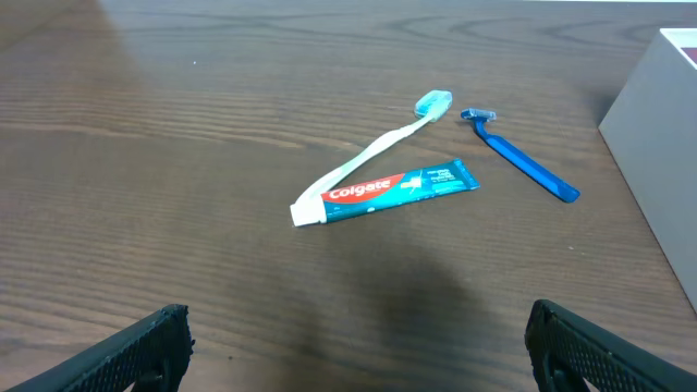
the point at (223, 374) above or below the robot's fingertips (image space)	Below.
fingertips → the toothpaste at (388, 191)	7.0 inches.
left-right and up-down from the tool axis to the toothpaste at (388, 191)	Right: 1.1 inches and down: 1.6 inches.
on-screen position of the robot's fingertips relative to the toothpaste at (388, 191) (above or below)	Below.
